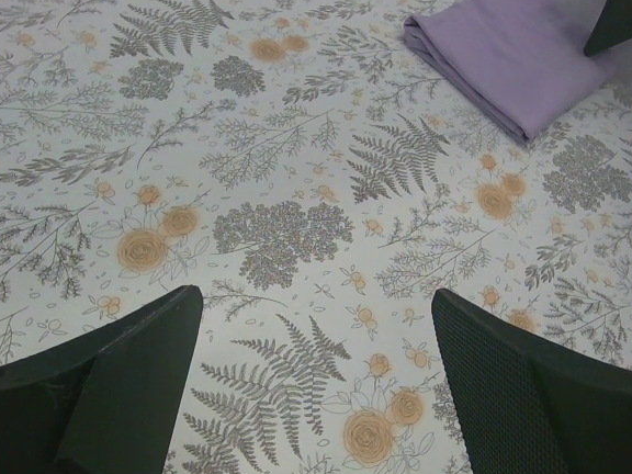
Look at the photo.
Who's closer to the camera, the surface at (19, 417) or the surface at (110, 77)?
the surface at (19, 417)

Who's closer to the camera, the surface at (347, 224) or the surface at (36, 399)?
the surface at (36, 399)

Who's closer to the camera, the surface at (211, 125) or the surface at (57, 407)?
the surface at (57, 407)

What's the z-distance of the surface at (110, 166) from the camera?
approx. 39.1 cm

